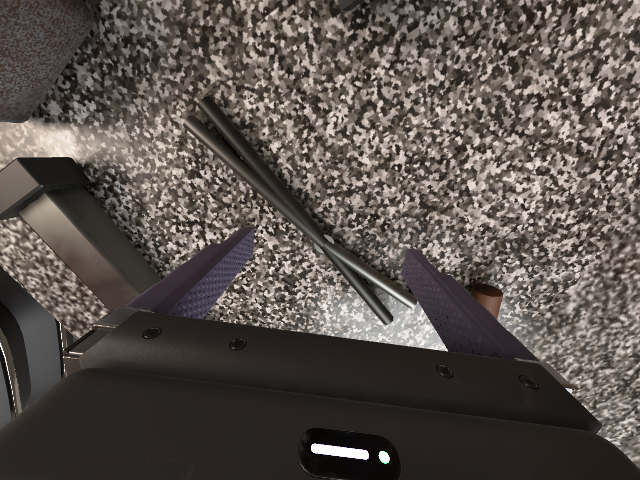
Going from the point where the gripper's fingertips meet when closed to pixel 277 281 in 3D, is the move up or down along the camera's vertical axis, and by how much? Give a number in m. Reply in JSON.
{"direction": "down", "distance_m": 0.042}

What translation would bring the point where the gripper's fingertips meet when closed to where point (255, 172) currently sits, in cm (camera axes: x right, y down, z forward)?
(-7.3, -7.7, 3.7)

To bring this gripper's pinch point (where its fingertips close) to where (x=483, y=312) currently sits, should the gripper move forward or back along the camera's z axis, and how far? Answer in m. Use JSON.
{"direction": "back", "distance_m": 0.086}

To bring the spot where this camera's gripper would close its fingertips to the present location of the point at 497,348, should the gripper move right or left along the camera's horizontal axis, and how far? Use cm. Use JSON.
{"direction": "right", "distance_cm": 6.4}

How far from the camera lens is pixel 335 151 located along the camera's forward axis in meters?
0.251

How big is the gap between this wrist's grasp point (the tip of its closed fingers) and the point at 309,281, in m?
0.103

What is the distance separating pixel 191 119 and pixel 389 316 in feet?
0.983

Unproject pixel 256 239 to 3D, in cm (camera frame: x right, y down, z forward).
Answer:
(-7.4, -0.1, 28.5)

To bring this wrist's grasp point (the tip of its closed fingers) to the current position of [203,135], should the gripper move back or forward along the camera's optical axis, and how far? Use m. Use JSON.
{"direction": "forward", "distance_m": 0.027}

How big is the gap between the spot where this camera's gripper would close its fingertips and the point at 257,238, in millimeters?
112

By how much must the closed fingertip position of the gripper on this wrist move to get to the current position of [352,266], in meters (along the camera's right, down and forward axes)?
(0.028, 0.020, 0.064)

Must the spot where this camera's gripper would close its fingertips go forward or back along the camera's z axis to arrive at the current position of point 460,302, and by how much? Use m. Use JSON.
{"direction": "back", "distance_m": 0.079}

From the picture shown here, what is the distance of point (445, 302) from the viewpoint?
5.33 inches

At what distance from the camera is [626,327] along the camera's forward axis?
307 millimetres

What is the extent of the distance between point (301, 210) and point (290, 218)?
0.047 ft

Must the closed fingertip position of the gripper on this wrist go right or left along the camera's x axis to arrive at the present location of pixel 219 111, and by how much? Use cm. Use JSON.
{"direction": "left", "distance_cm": 10.3}

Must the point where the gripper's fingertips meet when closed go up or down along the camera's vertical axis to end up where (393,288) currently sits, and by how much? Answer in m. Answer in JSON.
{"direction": "down", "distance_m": 0.047}

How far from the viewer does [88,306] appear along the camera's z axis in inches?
12.71

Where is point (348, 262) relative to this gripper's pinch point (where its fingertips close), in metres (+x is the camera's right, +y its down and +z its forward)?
(0.024, 0.015, 0.062)
